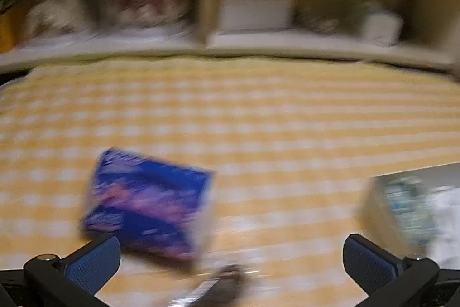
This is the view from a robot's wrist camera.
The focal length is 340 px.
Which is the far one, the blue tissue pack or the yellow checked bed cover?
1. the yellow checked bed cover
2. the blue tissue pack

1.

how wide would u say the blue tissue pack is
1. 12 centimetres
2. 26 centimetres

1.

